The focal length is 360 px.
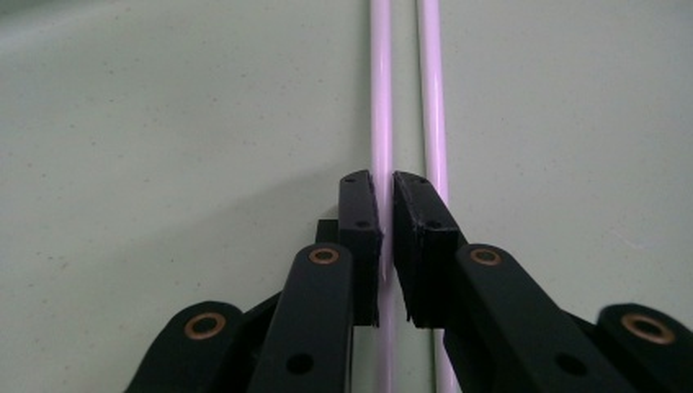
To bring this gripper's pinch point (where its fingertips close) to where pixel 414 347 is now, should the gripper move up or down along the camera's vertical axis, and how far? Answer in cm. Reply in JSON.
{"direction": "down", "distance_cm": 4.2}

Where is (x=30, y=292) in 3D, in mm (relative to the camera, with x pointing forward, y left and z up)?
(84, 75, -23)

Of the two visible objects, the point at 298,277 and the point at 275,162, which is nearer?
the point at 298,277

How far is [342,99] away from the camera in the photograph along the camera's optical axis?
121 millimetres

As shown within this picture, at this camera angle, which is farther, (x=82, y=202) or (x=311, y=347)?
(x=82, y=202)

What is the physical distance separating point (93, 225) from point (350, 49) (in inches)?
3.82

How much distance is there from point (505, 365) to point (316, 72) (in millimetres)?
103

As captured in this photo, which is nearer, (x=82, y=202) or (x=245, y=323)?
(x=245, y=323)

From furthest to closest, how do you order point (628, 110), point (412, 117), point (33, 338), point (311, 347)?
1. point (628, 110)
2. point (412, 117)
3. point (33, 338)
4. point (311, 347)

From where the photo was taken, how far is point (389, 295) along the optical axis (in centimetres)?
9.4

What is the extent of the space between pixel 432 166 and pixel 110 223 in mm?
98

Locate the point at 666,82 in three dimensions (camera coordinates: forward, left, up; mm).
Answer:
(177, -160, 57)

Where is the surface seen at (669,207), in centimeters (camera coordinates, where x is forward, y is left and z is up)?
(15.4, -14.1, -0.5)

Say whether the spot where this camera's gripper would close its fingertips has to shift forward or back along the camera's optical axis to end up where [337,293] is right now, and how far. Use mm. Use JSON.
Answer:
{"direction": "back", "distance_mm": 50}

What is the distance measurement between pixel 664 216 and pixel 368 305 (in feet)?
0.500

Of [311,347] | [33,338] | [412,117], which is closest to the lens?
[311,347]

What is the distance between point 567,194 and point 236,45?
135 millimetres

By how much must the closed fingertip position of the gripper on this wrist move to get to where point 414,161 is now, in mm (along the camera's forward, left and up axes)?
(12, -14, 14)

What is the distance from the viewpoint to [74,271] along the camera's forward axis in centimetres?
8.7

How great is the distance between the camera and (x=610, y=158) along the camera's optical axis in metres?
0.152

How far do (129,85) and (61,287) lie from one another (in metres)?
0.057

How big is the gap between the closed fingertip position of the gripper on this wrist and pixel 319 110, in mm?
36

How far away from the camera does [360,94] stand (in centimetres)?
12.4

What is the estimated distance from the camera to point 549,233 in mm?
132

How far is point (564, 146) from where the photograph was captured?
0.479ft

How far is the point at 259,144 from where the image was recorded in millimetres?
109

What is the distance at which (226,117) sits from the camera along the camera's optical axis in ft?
0.355
